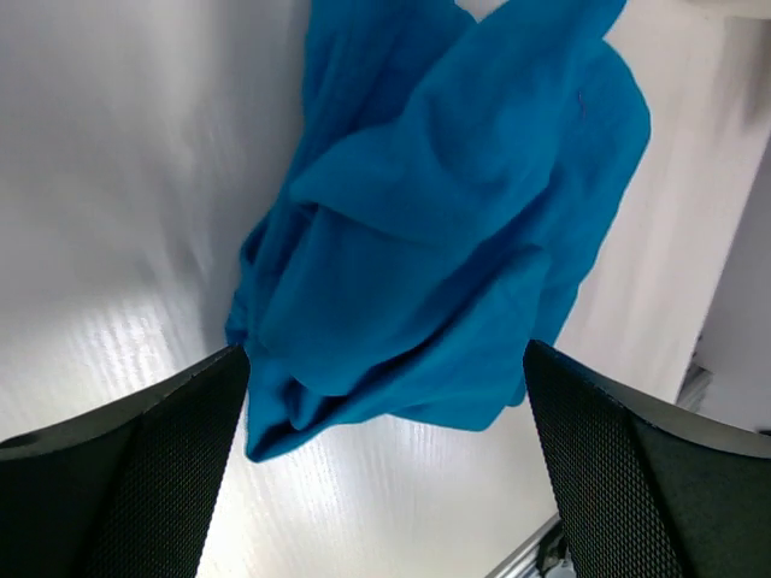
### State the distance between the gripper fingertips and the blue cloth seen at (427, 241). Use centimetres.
about 4.3 centimetres

